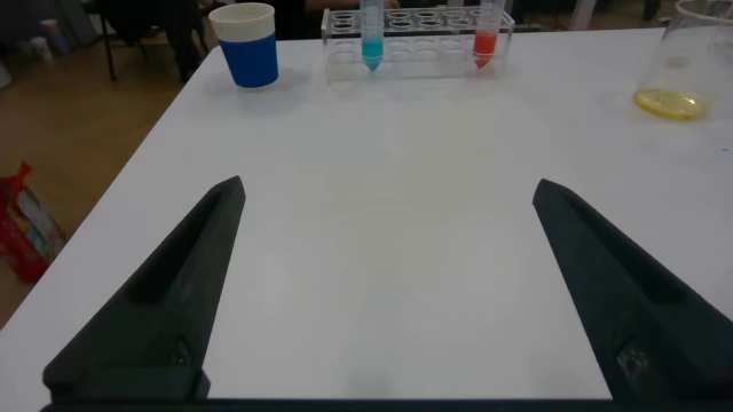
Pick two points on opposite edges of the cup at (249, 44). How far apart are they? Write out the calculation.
Real size ≈ 6.4 cm
Endpoints: (221, 47), (274, 43)
Size in pixels = √((274 - 221)² + (47 - 43)²) = 53 px
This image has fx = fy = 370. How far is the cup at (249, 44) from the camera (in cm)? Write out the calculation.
Distance from the camera = focal length × real size / size in pixels = 370 × 6.4 / 53 = 44.7 cm
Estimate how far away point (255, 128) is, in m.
0.418
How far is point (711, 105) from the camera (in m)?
0.393
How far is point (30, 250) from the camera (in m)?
1.047
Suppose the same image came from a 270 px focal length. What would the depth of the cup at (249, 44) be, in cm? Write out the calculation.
Distance from the camera = focal length × real size / size in pixels = 270 × 6.4 / 53 = 32.6 cm
